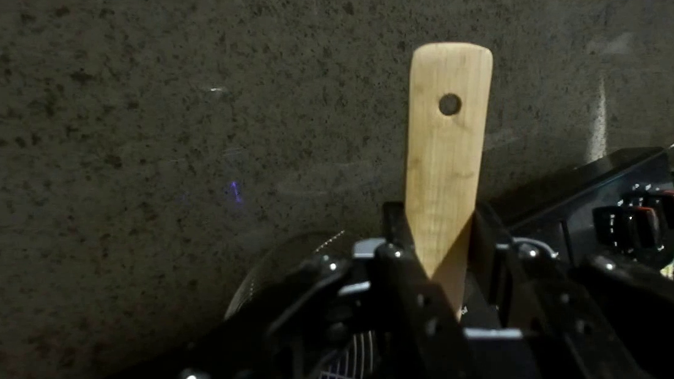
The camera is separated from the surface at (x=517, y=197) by 56 cm.
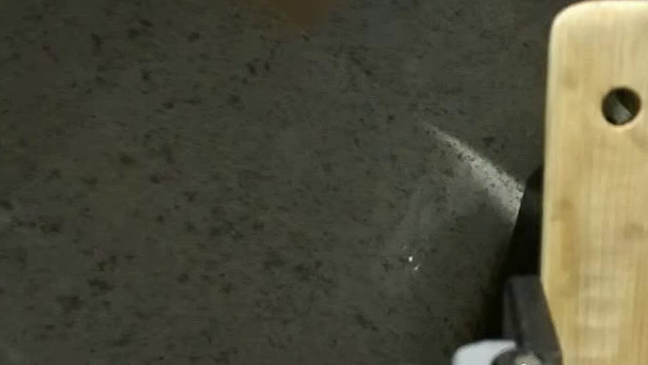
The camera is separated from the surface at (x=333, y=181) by 69 cm.
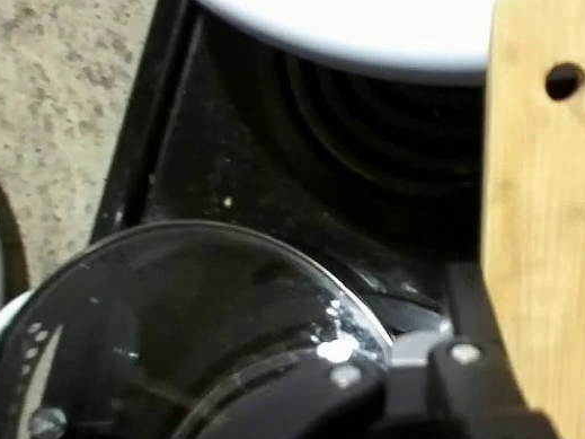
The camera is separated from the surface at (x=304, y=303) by 34 cm.
